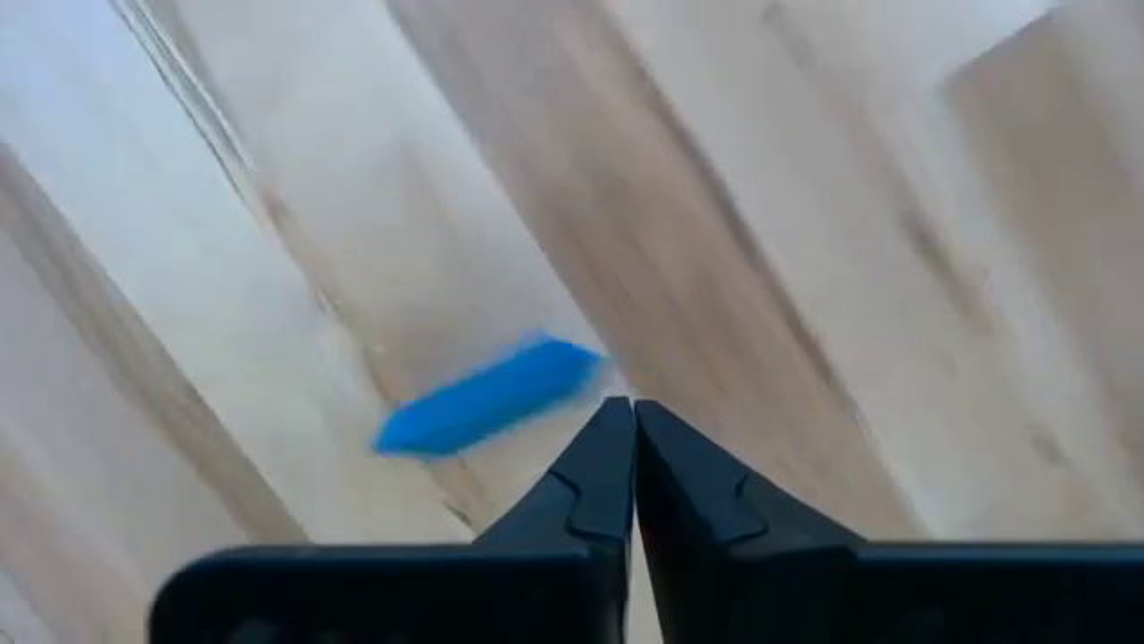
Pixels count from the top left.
> Grasp planning: width of the small blue block?
17 mm
> Give me the longest visible dimension of the small blue block.
59 mm
> How far back from the lens is the small blue block?
139 mm
